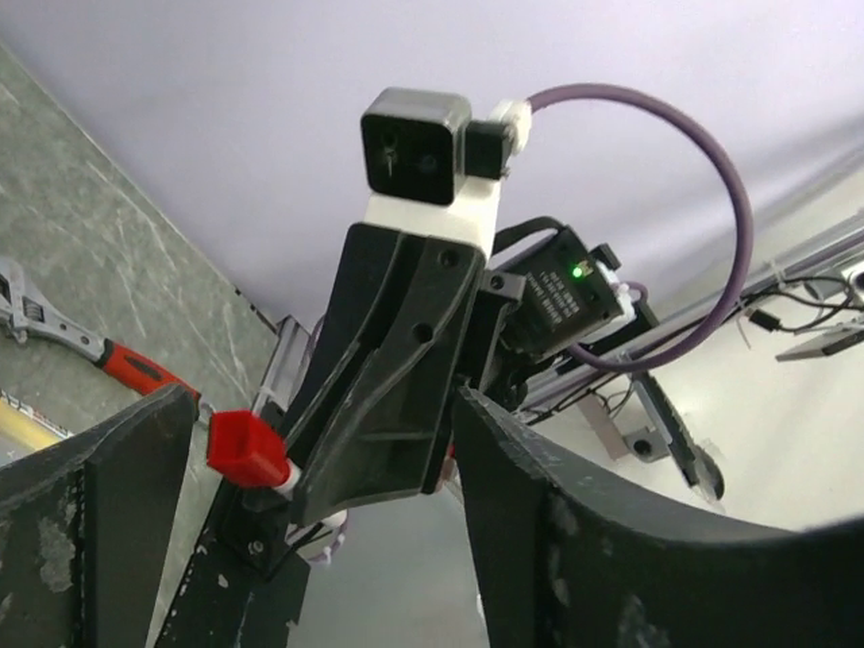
What advance is still needed to bring the fingertips level with the red-handled wrench at [15, 304]? Measure in centimetres.
Answer:
21.2 cm
The red pen cap at [245, 444] within 4 cm of the fingers' ends? True or false?
Answer:
True
Relative to my fingertips, how far to the side is the red-handled wrench at [15, 304]? Measure in centimetres.
Answer:
Left by 25.0 cm
